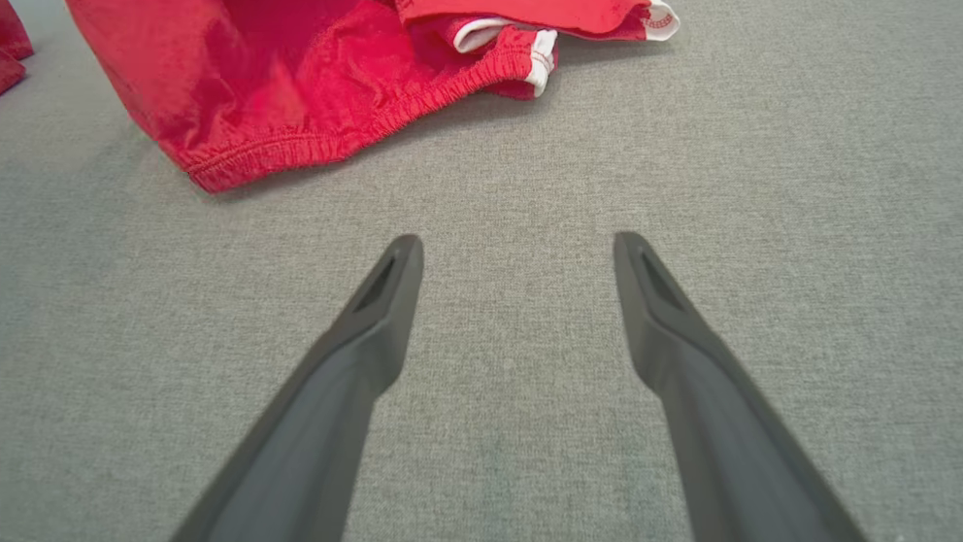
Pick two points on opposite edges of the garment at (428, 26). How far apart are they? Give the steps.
Physical size ≈ 30.5 cm
Edges: (79, 26), (676, 26)
Size in the image = 676 − 79 = 597 px
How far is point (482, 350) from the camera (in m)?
0.193
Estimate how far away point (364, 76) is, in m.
0.270
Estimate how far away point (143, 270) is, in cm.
23.1
